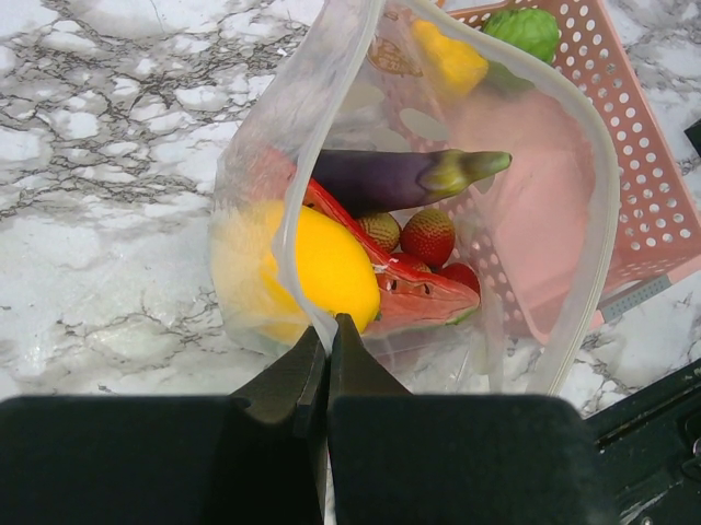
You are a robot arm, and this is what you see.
Of the surface at (613, 336) and the surface at (659, 267), nearest the camera position is the surface at (659, 267).
Of the surface at (131, 334) and the surface at (203, 30), nearest the camera position is the surface at (131, 334).
The camera sees the surface at (182, 98) at a depth of 0.341 metres.
The camera sees the surface at (219, 312) at a depth of 0.320 metres.
The photo places the surface at (144, 279) at a depth of 0.309 metres.
